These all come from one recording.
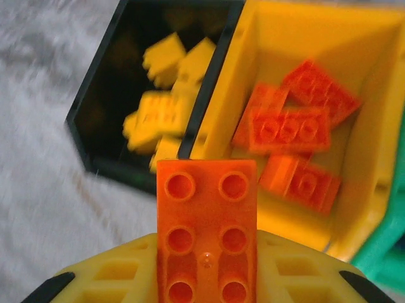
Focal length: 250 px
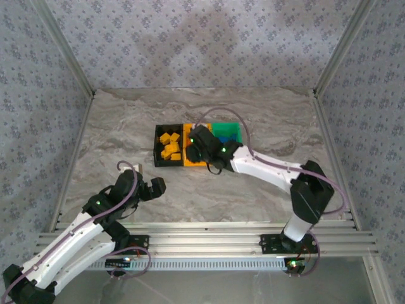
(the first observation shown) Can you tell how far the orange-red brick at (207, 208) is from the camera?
Approx. 7.0 cm

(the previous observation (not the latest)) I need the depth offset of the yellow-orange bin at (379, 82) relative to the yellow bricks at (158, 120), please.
Approx. -4.4 cm

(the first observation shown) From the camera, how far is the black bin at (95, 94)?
Approx. 22.2 cm

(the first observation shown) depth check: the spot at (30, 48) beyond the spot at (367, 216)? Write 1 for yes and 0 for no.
1

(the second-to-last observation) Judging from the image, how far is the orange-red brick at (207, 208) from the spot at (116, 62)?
Approx. 20.9 cm

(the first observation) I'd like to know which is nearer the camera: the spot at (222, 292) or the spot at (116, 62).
The spot at (222, 292)

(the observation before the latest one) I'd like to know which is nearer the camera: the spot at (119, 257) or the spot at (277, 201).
The spot at (119, 257)

